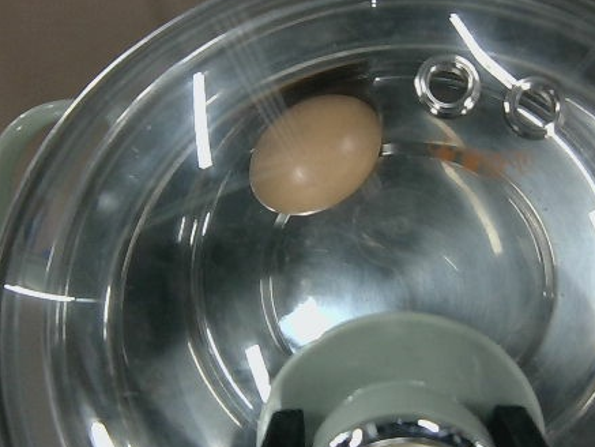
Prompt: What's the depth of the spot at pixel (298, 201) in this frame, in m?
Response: 0.262m

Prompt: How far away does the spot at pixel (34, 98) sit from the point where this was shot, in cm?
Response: 33.7cm

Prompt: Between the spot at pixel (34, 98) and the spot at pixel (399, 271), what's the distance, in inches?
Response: 8.2in

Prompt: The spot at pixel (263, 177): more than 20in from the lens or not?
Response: no

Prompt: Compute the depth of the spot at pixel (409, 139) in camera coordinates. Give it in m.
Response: 0.257m

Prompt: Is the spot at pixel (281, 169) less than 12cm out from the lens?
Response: no

